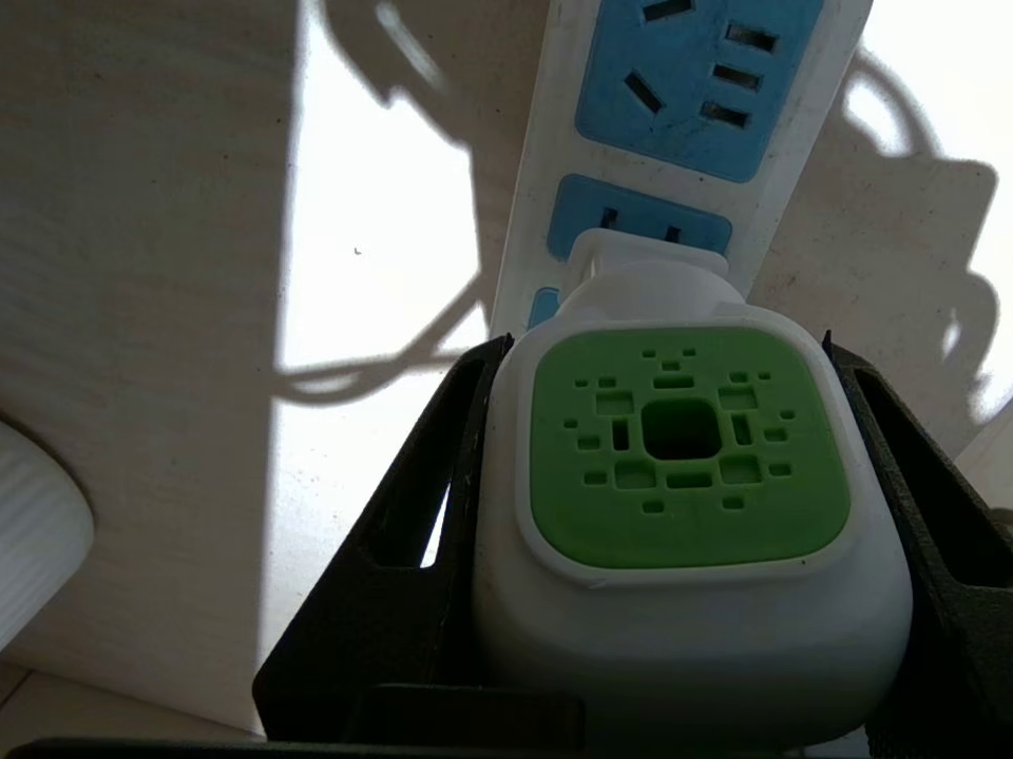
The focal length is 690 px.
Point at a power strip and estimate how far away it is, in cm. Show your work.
Position in the image: (687, 85)
Edges: (525, 137), (793, 187)
Span in the image = √((793 - 525)² + (187 - 137)²) = 273 px
True span ≈ 5.5 cm
Depth = focal length × true span / span in the image = 690 × 5.5 / 273 = 13.9 cm
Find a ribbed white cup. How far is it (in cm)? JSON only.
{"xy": [12, 525], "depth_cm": 23.2}
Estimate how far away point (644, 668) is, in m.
0.068
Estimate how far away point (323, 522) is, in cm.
26.1
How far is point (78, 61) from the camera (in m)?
0.169
